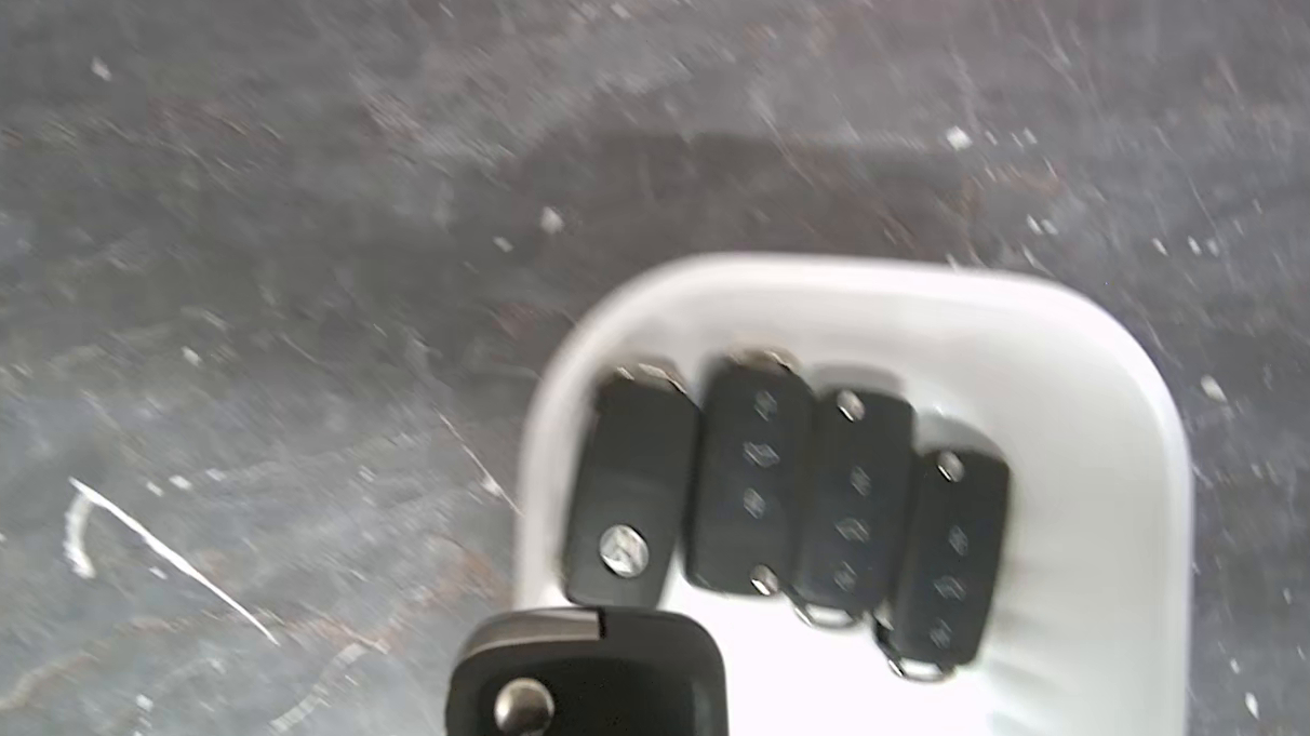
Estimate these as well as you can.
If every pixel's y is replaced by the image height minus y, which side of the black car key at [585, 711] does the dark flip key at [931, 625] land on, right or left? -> right
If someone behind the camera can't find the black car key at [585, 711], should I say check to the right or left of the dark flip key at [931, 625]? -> left
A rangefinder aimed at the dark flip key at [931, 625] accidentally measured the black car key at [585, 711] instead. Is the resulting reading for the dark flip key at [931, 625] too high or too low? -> too low
